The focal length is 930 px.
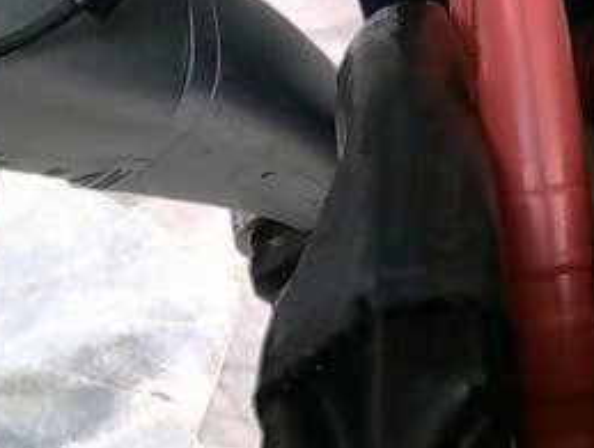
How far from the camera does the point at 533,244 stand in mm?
69

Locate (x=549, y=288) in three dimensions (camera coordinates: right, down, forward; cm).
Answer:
(1.9, 0.5, 6.9)

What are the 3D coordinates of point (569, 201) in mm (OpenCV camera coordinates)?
(21, -2, 69)

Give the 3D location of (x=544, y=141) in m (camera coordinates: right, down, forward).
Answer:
(0.019, -0.006, 0.069)

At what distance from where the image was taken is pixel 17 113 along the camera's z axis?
281 mm

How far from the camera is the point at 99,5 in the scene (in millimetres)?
261

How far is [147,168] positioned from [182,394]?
2.079ft

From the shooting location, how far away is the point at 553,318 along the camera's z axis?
0.069 m

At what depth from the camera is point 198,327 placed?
0.956 metres

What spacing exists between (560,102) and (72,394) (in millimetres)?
937

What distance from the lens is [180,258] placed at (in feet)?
3.260

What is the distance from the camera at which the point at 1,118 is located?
0.281 metres

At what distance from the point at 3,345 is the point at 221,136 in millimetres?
733

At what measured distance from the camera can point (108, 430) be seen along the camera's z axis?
0.936m

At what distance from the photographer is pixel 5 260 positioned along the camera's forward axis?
1.036m
